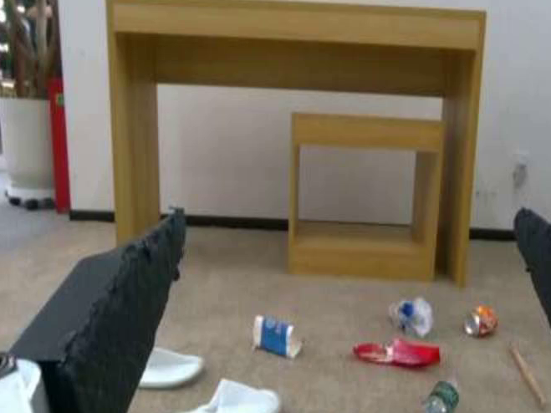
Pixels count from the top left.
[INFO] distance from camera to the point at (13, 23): 2.49 m.
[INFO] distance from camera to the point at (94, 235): 2.05 m.
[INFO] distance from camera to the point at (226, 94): 2.17 m.
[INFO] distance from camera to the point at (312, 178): 2.13 m.
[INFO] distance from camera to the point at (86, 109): 2.22 m.
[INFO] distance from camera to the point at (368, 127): 1.52 m.
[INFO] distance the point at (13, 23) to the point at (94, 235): 1.15 m.
